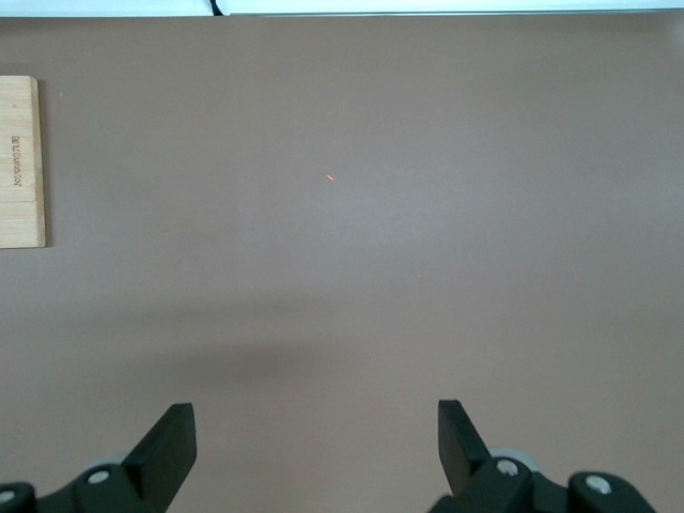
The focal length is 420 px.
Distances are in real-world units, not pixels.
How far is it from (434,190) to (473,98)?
5.88 inches

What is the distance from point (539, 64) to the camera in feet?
2.017

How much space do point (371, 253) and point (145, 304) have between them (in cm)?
33.4

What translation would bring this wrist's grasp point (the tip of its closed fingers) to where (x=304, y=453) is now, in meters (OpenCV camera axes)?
(-0.049, 0.229, 0.445)

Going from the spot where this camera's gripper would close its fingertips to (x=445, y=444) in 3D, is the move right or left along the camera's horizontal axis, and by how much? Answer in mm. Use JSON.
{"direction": "right", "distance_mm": 45}

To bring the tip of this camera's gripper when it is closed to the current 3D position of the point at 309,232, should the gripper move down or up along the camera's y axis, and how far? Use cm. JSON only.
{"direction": "up", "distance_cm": 9.7}

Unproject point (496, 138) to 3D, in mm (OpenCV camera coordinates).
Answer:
(226, -179, 614)

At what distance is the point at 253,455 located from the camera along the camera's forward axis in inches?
23.80

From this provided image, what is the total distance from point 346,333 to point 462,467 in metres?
0.494

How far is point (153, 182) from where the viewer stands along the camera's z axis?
0.591 meters

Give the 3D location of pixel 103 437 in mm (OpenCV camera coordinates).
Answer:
(-350, 260, 594)

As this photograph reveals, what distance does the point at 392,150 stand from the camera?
0.607 meters

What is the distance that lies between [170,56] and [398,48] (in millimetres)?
329

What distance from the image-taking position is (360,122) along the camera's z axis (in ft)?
1.981

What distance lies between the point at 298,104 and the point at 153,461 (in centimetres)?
55.8

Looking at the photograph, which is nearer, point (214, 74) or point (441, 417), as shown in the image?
point (441, 417)

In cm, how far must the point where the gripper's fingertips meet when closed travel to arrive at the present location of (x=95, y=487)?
8.1

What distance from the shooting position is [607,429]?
631 mm

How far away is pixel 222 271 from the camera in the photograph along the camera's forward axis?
598 mm

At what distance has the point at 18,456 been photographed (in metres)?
0.588

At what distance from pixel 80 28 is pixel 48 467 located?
24.81 inches

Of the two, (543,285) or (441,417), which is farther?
(543,285)

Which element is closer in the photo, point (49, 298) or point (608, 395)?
point (49, 298)

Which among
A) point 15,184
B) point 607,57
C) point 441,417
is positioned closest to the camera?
point 441,417

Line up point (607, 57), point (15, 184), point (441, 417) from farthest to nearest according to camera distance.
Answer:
1. point (607, 57)
2. point (15, 184)
3. point (441, 417)

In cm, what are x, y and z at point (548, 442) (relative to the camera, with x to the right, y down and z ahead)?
(31.2, 28.3, 62.7)

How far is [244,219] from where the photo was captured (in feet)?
1.963
